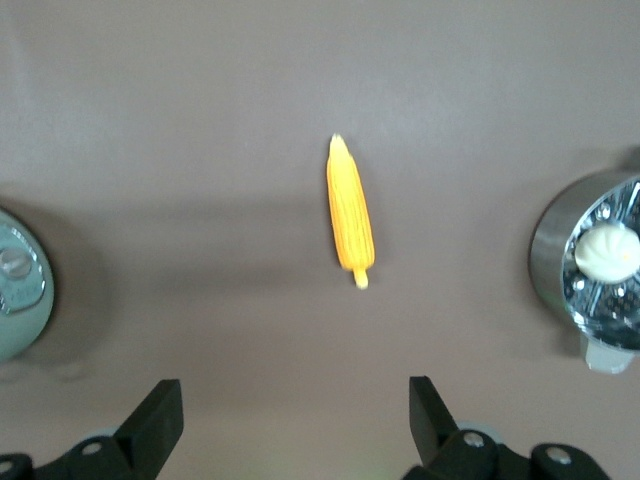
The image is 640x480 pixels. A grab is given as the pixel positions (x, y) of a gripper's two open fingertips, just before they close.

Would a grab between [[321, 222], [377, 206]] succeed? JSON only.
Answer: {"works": true}

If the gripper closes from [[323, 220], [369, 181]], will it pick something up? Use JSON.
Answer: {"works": true}

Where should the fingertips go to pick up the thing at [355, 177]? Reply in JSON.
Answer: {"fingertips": [[324, 219], [373, 209]]}

